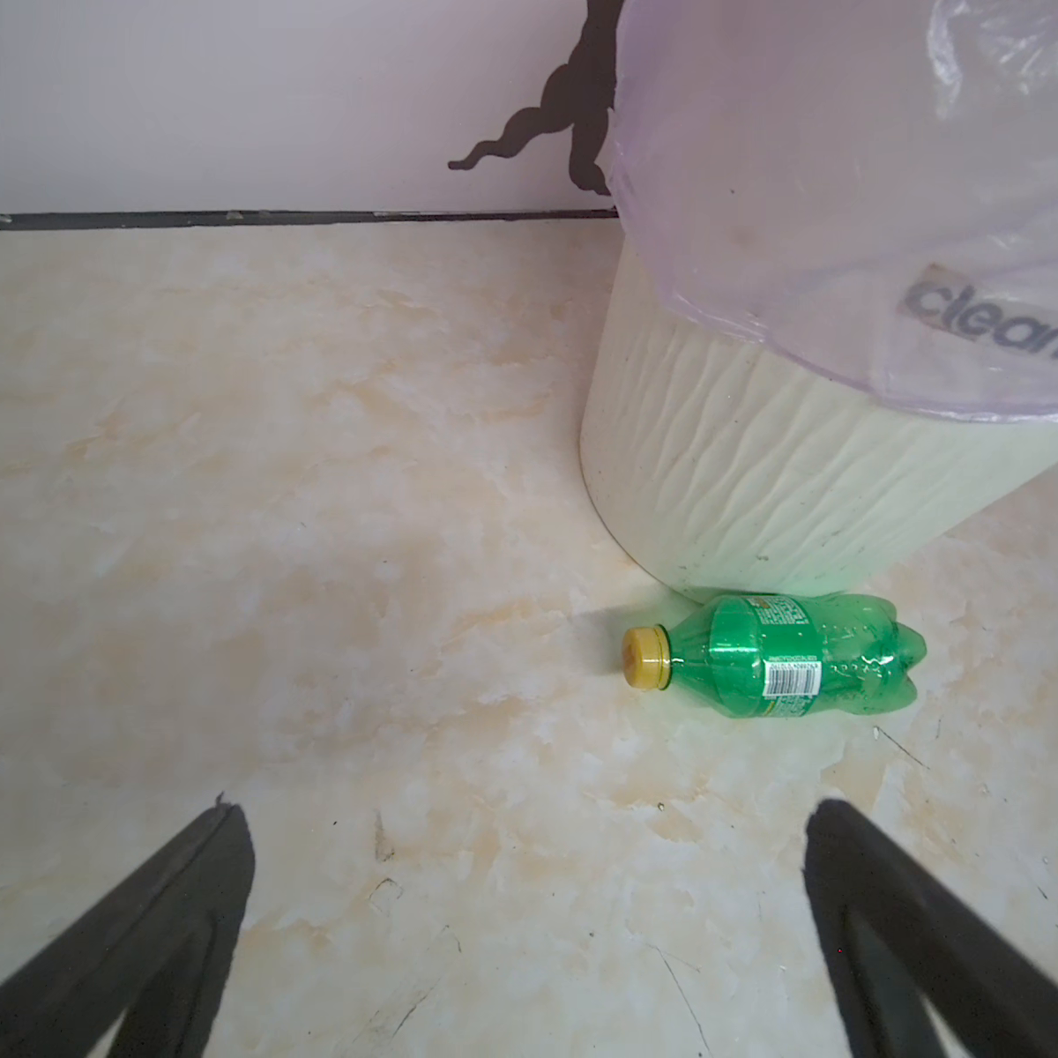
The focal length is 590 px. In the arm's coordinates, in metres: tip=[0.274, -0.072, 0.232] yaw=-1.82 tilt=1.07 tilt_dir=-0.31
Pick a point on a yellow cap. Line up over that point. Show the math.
Yellow cap: at (644, 641)
Going straight down, the gripper lands at: (463, 907)
Gap right in the image ≈ 0.088 m
Gap up in the image ≈ 0.108 m
Image right, in the arm's axes = (cos(yaw), sin(yaw)) = (cos(-1.82), sin(-1.82)) = (-0.247, -0.969)
Image up, in the arm's axes = (-sin(yaw), cos(yaw)) = (0.969, -0.247)
Move = gap right × image right + gap up × image up = 0.088 × (-0.247, -0.969) + 0.108 × (0.969, -0.247) = (0.083, -0.112) m
New position = tip + move = (0.274, -0.072) + (0.083, -0.112) = (0.357, -0.184) m
Distance to move = √(0.083² + (-0.112)²) = 0.139 m
Lined up before the move (within 0.02 m)? 0.139 ≥ 0.02, so no
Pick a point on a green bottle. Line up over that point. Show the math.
Green bottle: at (779, 655)
Going straight down, the gripper lands at: (463, 907)
Gap right in the image ≈ 0.154 m
Gap up in the image ≈ 0.098 m
Image right, in the arm's axes = (cos(yaw), sin(yaw)) = (cos(-1.82), sin(-1.82)) = (-0.247, -0.969)
Image up, in the arm's axes = (-sin(yaw), cos(yaw)) = (0.969, -0.247)
Move = gap right × image right + gap up × image up = 0.154 × (-0.247, -0.969) + 0.098 × (0.969, -0.247) = (0.057, -0.173) m
New position = tip + move = (0.274, -0.072) + (0.057, -0.173) = (0.331, -0.245) m
Distance to move = √(0.057² + (-0.173)²) = 0.182 m
Lined up before the move (within 0.02 m)? 0.182 ≥ 0.02, so no
